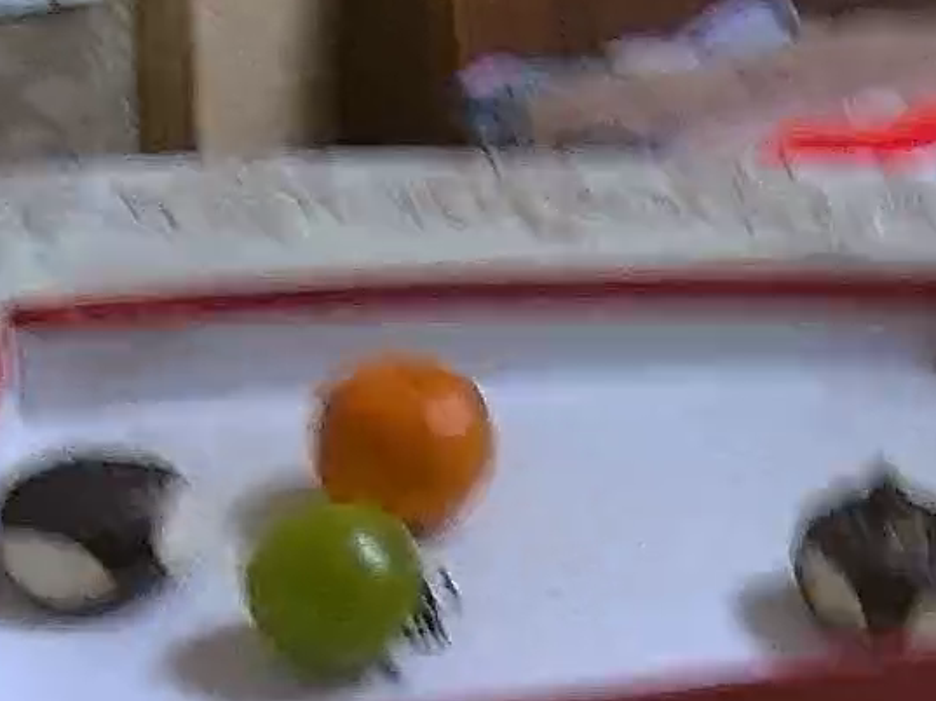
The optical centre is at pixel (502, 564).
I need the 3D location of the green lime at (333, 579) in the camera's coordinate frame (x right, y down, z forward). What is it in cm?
[-2.7, 0.9, 24.3]
